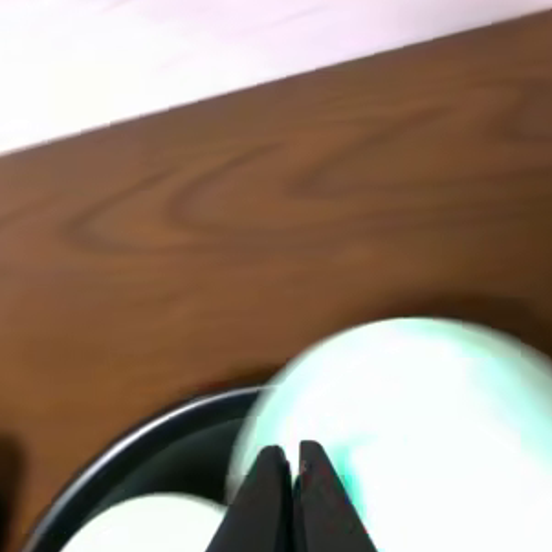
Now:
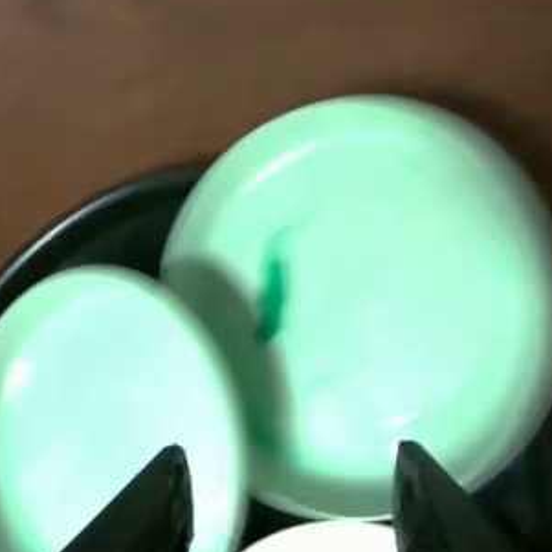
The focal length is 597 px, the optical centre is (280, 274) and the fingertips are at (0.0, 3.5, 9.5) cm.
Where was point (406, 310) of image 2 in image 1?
[487, 516]
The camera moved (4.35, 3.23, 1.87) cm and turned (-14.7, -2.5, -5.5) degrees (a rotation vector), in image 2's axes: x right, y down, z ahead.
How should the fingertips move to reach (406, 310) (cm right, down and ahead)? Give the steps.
Same point in image 1: (487, 516)
Lens distortion: small
With the camera's turn undone = (487, 516) rotated by (14.7, 2.5, 5.5) degrees = (485, 372)
Parallax in x = 485 - 406 = 79 px
Pixels from centre = 485 - 280 = 205 px
Depth = (focal length · move right - pixels from centre · move ahead) / parallax = (597 · 4.35 - 205 · 1.87) / 79 = (2596.95 - 383.35) / 79 = 2213.6 / 79 = 28.0 cm
Right of the camera = (x - centre x) · depth / focal length = (406 - 280) · 28.0 / 597 = 5.9 cm
Down from the camera = (y - centre y) · depth / focal length = (310 - 274) · 28.0 / 597 = 1.7 cm
Offset = (right, down, depth) - fingertips = (5.9, 1.7, 28.0) - (0.0, 3.5, 9.5) = (5.9, -1.8, 18.5) cm
If I closed now, would that point be between the fingertips? no
